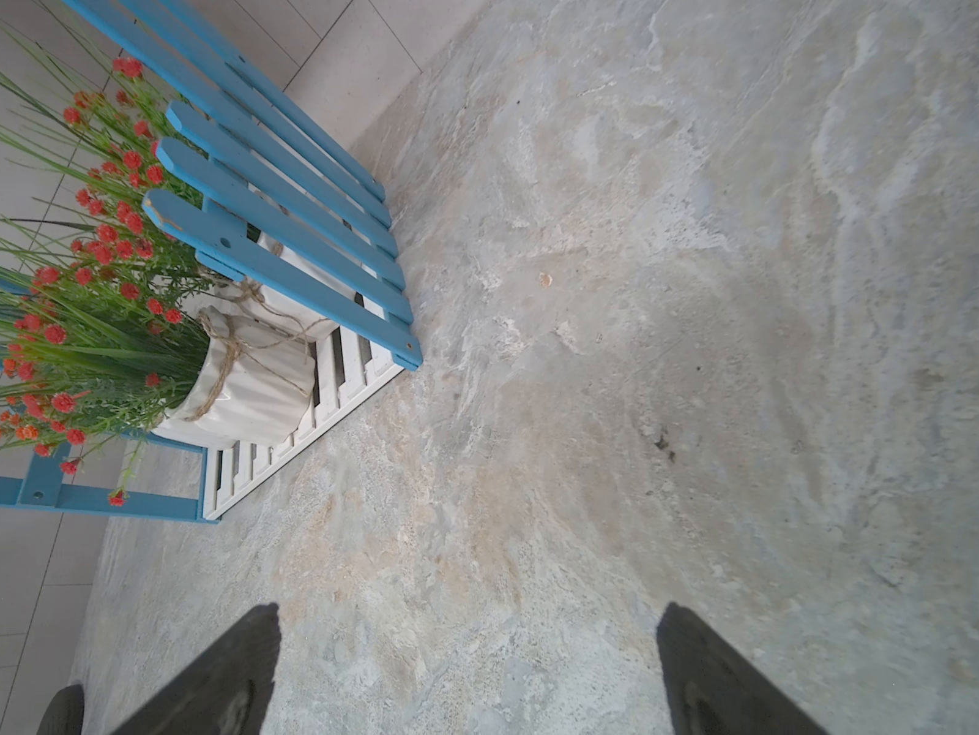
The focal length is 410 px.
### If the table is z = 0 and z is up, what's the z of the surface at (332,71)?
The surface at (332,71) is 4.8 cm above the table.

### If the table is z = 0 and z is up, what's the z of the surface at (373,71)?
Relative to the table, the height of the surface at (373,71) is 1.9 cm.

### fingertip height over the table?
To bring its tips level with the table, the hand must descend 11.4 cm.

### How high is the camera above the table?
The lens's height over the table is 20.0 cm.

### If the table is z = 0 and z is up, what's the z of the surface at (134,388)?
Relative to the table, the height of the surface at (134,388) is 13.2 cm.

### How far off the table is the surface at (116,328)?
The surface at (116,328) is 15.1 cm above the table.

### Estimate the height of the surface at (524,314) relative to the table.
The surface at (524,314) is 0.0 cm above the table.

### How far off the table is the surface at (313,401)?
The surface at (313,401) is 1.6 cm above the table.

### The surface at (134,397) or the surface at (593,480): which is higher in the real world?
Of the surface at (134,397) and the surface at (593,480), the surface at (134,397) is higher.

